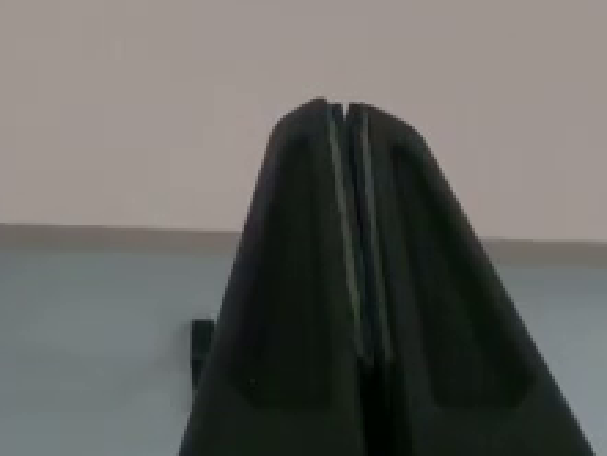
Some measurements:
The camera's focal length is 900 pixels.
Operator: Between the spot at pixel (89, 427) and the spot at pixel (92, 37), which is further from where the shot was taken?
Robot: The spot at pixel (89, 427)
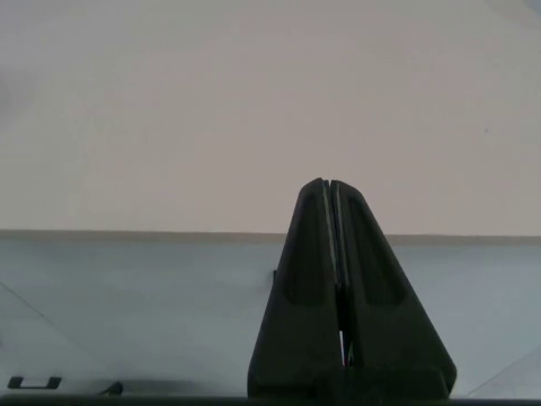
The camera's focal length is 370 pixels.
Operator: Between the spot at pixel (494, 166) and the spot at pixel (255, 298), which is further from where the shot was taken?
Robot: The spot at pixel (255, 298)
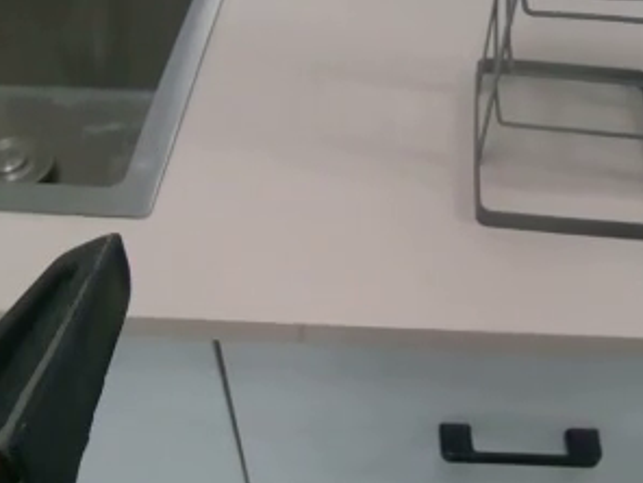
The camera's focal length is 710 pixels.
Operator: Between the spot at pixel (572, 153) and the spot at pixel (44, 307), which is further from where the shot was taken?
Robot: The spot at pixel (572, 153)
